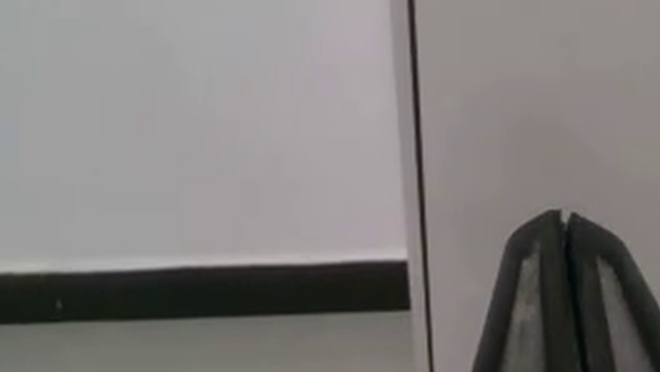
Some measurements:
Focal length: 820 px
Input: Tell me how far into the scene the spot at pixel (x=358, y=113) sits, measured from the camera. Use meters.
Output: Looks like 0.75 meters.
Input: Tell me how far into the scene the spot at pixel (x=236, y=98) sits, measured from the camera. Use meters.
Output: Looks like 0.76 meters.
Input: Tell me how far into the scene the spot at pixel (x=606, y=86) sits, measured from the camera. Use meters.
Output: Looks like 0.42 meters.
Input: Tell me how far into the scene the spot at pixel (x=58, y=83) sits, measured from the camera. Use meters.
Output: Looks like 0.76 meters.
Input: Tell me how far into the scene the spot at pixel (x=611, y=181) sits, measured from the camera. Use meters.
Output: Looks like 0.45 meters.
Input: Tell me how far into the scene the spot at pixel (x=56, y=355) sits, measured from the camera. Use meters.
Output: Looks like 0.89 meters.
